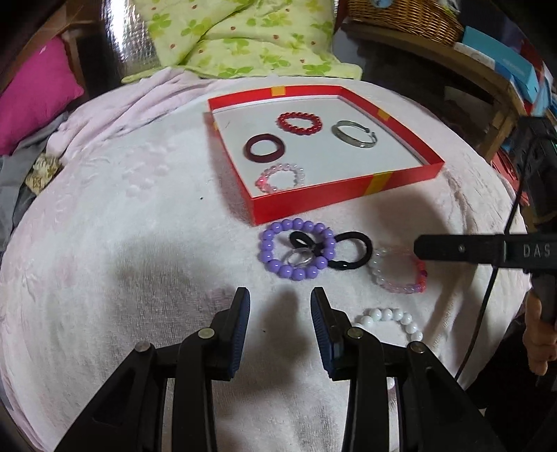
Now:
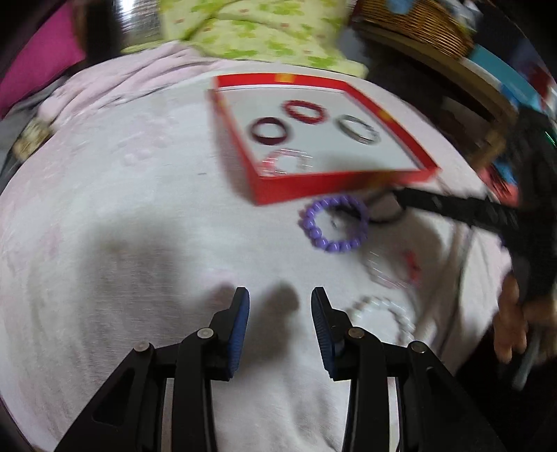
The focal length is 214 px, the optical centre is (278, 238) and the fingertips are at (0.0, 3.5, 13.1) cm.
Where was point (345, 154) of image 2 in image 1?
[344, 162]
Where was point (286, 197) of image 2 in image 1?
[282, 214]
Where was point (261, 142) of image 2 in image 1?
[256, 160]
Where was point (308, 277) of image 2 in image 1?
[309, 289]
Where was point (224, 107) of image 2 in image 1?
[219, 128]
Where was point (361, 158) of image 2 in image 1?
[361, 164]
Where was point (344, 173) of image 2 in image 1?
[341, 182]
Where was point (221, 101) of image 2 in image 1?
[217, 123]
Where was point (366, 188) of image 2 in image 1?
[366, 194]
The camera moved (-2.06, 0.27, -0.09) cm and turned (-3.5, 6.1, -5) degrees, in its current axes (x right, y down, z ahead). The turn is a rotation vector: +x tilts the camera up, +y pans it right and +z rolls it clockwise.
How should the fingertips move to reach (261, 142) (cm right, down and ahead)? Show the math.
In image 1: (256, 160)
Lens distortion: small
Corrected for the turn = (256, 160) rotated by (3.5, -6.1, 5) degrees = (240, 141)
Shift in x = 240 - 261 = -21 px
Pixels from centre = 240 - 278 = -38 px
Depth = (focal length * move right - pixels from centre * move ahead) / shift = (214 * (-2.06) - (-38) * (-0.09)) / (-21) = (-440.84 - 3.42) / (-21) = -444.26 / (-21) = 21.2 cm
Right of the camera: about -1.8 cm
Down from the camera: about -10.3 cm
Offset = (right, down, depth) - fingertips = (-1.8, -10.3, 21.2) - (0.0, 3.5, 13.1) = (-1.8, -13.8, 8.1) cm
Between the fingers? no
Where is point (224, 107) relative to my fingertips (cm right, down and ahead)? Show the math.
In image 1: (219, 128)
Lens distortion: too large to triangulate
Estimated depth: about 20.6 cm
Right of the camera: about -6.1 cm
Down from the camera: about -15.1 cm
Offset = (right, down, depth) - fingertips = (-6.1, -15.1, 20.6) - (0.0, 3.5, 13.1) = (-6.1, -18.6, 7.5) cm
Between the fingers? no
